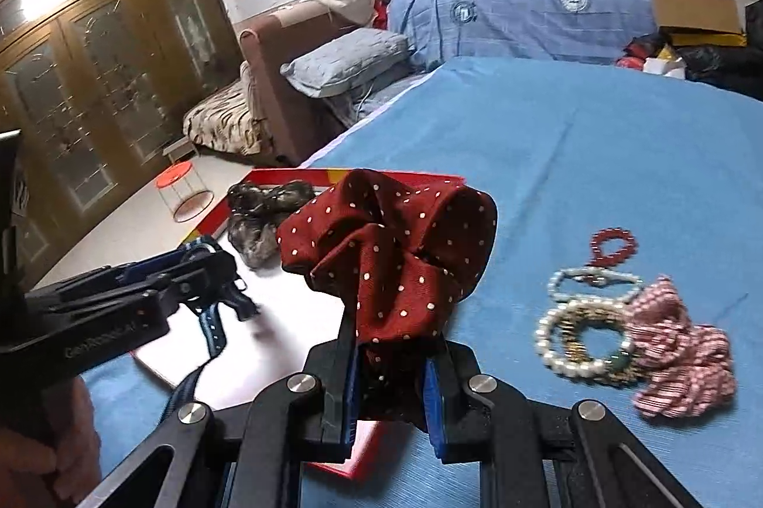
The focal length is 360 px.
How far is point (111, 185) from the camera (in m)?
2.644
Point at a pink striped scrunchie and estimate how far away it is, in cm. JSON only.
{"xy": [680, 361], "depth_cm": 13.5}
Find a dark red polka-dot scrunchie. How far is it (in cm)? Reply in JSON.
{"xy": [393, 256], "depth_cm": 10.2}
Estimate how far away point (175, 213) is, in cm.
225.8
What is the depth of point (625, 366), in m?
0.169
